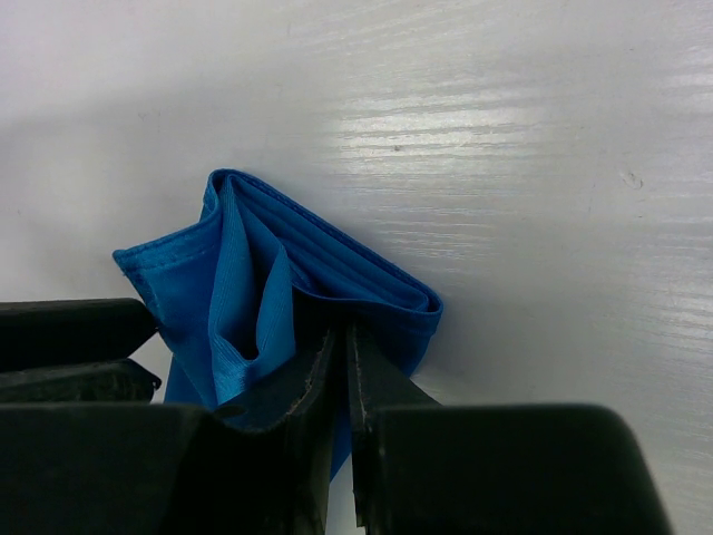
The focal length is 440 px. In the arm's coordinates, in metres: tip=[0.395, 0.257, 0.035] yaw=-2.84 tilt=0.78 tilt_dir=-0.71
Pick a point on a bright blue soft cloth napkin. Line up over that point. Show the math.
Bright blue soft cloth napkin: at (241, 284)
Spot straight below the gripper: (343, 327)
Offset right in the image ~ -0.019 m
Offset up in the image ~ 0.019 m
Image right, in the arm's axes = (cos(yaw), sin(yaw)) = (cos(-2.84), sin(-2.84)) = (-0.955, -0.297)
Image up, in the arm's axes = (-sin(yaw), cos(yaw)) = (0.297, -0.955)
Move = offset right * image right + offset up * image up = -0.019 * (-0.955, -0.297) + 0.019 * (0.297, -0.955) = (0.024, -0.013) m
Goal = tip + move = (0.395, 0.257) + (0.024, -0.013) = (0.419, 0.244) m
Distance to move = sqrt(0.024**2 + (-0.013)**2) = 0.027 m
Lined up before the move (within 0.02 m)? 0.027 >= 0.02, so no
